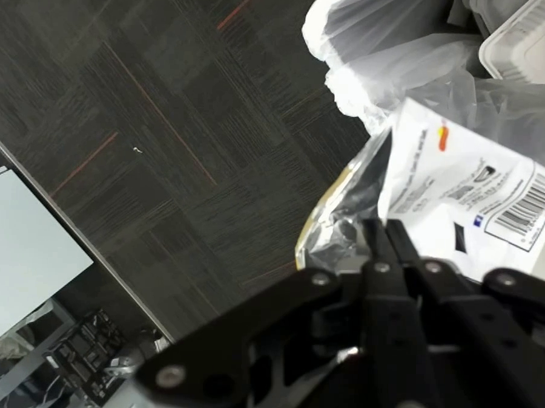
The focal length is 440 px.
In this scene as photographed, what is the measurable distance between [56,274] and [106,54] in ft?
3.59

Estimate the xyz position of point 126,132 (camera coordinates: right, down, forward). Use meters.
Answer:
(-0.573, -0.285, 1.800)

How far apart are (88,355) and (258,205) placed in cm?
147.5

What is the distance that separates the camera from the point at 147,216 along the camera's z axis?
79.24 inches

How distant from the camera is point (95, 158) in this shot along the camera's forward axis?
6.411 ft

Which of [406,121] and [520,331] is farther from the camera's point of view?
[406,121]

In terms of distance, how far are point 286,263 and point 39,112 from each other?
48.22 inches

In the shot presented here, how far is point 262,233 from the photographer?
1771 millimetres

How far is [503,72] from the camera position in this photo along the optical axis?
0.76 metres

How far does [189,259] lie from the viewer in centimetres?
204.6

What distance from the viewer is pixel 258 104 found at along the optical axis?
4.865 ft

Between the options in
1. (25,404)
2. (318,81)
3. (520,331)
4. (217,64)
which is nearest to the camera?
(520,331)

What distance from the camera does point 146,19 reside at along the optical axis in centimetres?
149.9

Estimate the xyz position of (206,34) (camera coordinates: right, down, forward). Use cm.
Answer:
(-20.7, -54.1, 143.1)

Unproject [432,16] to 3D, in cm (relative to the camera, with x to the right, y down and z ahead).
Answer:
(27.2, -32.0, 74.2)

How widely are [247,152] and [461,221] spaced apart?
1.45 m

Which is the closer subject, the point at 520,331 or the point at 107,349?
the point at 520,331

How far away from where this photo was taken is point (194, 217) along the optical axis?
6.213 feet

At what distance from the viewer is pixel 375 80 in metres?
0.54

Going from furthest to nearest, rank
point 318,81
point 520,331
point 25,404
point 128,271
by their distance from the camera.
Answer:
point 25,404 > point 128,271 > point 318,81 > point 520,331

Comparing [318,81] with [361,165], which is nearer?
[361,165]

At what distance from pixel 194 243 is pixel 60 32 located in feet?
3.13

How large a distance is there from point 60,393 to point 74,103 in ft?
6.21
